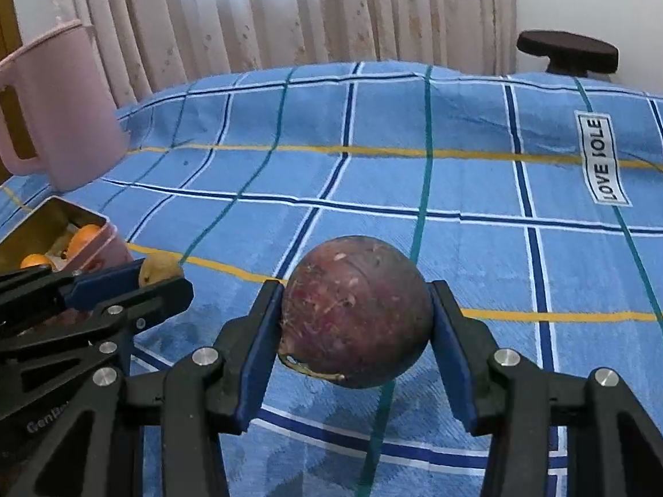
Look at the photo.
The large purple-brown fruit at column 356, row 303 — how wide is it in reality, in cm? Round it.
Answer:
about 5 centimetres
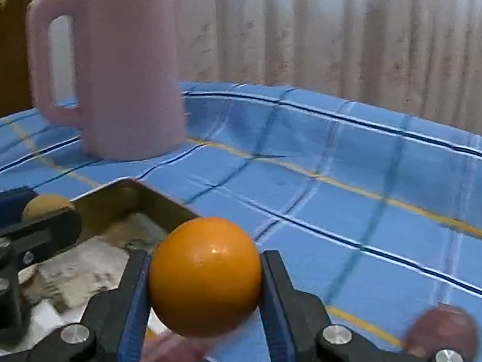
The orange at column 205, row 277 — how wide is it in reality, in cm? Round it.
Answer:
about 3 centimetres
